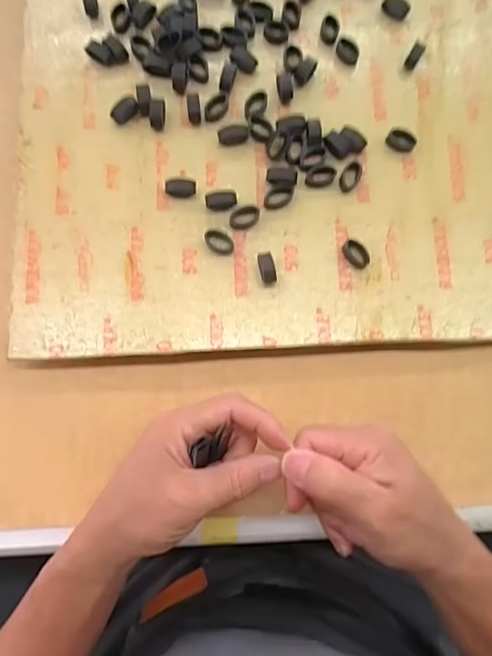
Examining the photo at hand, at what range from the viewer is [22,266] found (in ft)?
1.09

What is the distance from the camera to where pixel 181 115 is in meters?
0.35

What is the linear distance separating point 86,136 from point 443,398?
1.066 feet

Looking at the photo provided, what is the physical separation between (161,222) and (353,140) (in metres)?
0.15

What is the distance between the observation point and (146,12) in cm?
36.0

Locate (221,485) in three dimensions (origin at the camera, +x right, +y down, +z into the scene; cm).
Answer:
(-1.3, 8.6, 26.1)

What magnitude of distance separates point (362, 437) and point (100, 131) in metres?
0.28

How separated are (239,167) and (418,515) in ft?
0.84

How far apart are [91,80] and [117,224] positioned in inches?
4.62

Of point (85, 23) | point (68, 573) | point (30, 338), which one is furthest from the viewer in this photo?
point (85, 23)

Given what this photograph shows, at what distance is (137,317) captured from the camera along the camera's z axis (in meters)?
0.33

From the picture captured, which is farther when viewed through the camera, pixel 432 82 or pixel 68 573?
pixel 432 82

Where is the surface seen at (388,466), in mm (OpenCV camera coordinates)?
(79, 77, 264)

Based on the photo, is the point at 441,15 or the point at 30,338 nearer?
the point at 30,338

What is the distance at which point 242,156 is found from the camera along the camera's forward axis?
1.147 ft

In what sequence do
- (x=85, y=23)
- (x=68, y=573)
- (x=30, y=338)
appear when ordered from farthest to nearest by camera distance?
(x=85, y=23)
(x=30, y=338)
(x=68, y=573)

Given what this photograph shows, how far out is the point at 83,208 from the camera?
1.115 ft

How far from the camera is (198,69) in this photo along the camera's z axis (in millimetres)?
353

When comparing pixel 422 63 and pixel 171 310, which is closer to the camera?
pixel 171 310

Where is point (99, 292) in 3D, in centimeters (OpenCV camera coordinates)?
(-10.2, -2.5, 33.0)

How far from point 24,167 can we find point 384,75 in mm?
280

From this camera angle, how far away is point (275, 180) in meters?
0.34

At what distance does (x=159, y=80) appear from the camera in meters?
0.35
